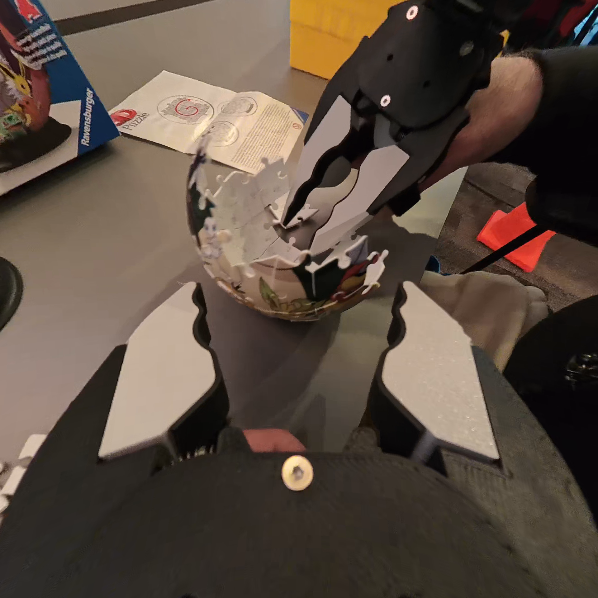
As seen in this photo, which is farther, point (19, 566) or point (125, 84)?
point (125, 84)

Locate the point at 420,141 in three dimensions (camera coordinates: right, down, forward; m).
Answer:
(0.074, -0.096, 0.153)

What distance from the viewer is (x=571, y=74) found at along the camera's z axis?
164mm

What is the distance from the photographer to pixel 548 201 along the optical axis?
0.21m

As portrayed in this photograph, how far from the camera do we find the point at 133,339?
86 millimetres

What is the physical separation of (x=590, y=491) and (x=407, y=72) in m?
0.23

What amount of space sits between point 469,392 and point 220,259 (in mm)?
106

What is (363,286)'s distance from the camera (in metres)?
0.12

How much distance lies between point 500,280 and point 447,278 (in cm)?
5.3

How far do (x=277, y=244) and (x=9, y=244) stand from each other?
8.18 inches

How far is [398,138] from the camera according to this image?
16.3cm

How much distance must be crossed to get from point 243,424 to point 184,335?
0.10 m

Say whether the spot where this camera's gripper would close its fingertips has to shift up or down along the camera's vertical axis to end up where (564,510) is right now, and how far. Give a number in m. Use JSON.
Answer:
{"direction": "down", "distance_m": 0.050}

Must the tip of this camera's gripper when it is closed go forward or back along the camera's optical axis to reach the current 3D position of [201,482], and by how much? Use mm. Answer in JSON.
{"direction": "back", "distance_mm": 95}

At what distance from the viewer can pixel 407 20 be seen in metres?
0.14

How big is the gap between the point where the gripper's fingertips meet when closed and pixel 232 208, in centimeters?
6.4

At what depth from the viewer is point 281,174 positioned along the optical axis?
0.19m

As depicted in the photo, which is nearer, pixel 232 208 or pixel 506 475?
pixel 506 475

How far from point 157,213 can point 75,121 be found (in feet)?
0.34

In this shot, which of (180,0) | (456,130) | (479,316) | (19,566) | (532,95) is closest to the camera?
(19,566)

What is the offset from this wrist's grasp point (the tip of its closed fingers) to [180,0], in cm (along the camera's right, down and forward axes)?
(-22.1, -54.5, 32.4)

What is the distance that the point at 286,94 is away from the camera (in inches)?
14.19

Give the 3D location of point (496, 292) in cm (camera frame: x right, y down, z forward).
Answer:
(19.9, -0.6, 25.2)

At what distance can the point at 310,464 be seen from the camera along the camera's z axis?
50 mm

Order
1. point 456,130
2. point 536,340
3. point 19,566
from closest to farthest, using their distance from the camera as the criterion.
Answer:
point 19,566 → point 456,130 → point 536,340

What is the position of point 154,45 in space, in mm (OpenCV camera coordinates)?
(-216, -378, 375)

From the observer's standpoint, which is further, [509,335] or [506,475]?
[509,335]
